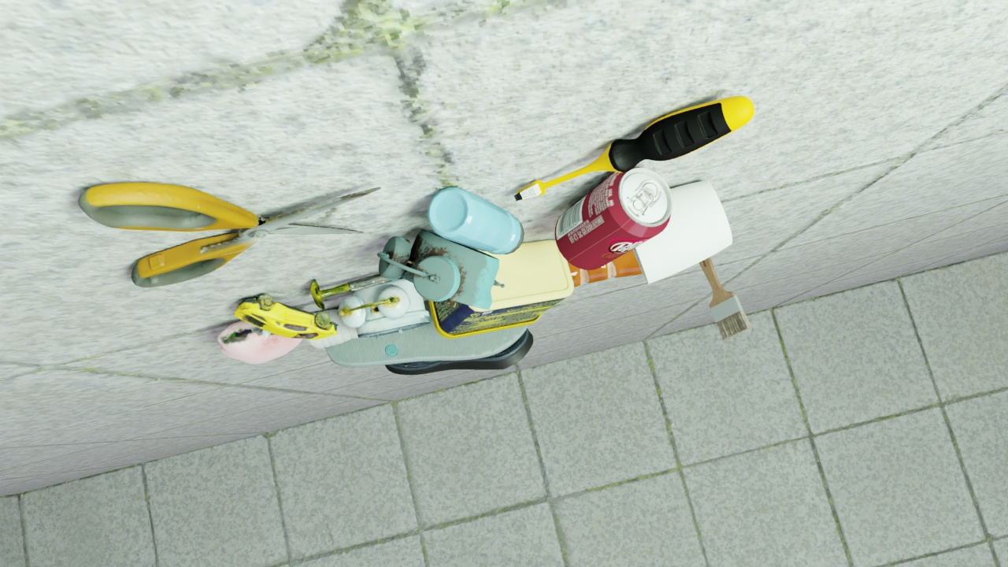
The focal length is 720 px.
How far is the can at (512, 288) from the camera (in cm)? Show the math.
Edge pixels: (442, 334), (562, 254)
Physical span ≈ 16.1 cm
Span in pixels = sqrt((562 - 442)^2 + (334 - 254)^2) = 144 px
Depth = focal length * physical span / span in pixels = 720 * 16.1 / 144 = 80.5 cm
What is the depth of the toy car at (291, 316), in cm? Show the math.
Edge pixels: (238, 304), (335, 334)
Physical span ≈ 10.4 cm
Span in pixels = sqrt((335 - 238)^2 + (334 - 304)^2) = 102 px
Depth = focal length * physical span / span in pixels = 720 * 10.4 / 102 = 73.4 cm
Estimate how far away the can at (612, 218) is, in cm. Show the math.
Edge pixels: (559, 250), (667, 185)
Physical span ≈ 11.2 cm
Span in pixels = sqrt((667 - 559)^2 + (250 - 185)^2) = 126 px
Depth = focal length * physical span / span in pixels = 720 * 11.2 / 126 = 64.0 cm
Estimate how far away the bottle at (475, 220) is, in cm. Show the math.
Edge pixels: (429, 203), (521, 242)
Physical span ≈ 8.3 cm
Span in pixels = sqrt((521 - 429)^2 + (242 - 203)^2) = 100 px
Depth = focal length * physical span / span in pixels = 720 * 8.3 / 100 = 59.8 cm
